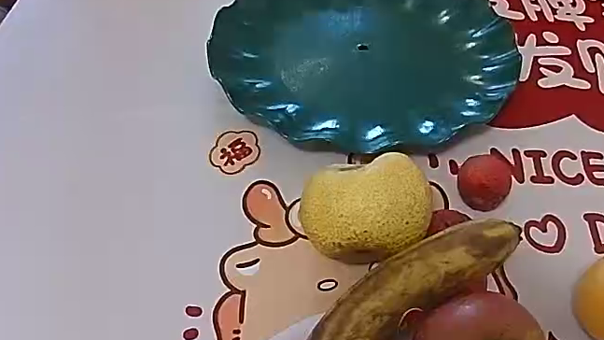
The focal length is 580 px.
Query: Say the banana is blown leftward. Does it drift toward the edge or the middle of the image?
A: the middle
B: the edge
Result: A: the middle
Query: Suppose the image is mirrored so that its top and bottom trade places. Is the banana then on the right or left side?
A: right
B: left
Result: A: right
